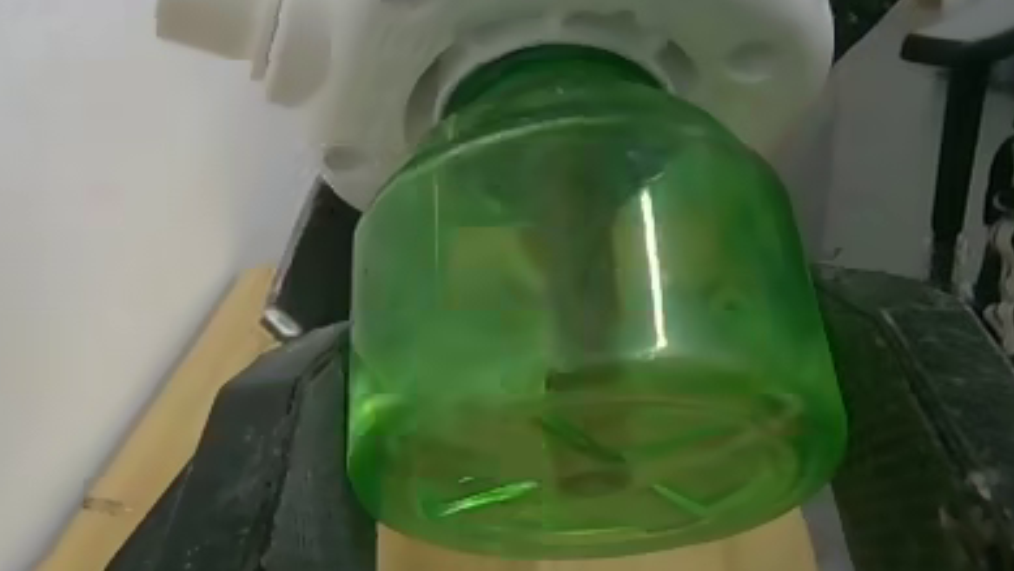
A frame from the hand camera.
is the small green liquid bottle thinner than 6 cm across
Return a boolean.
true
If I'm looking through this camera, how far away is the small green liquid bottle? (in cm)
7.9
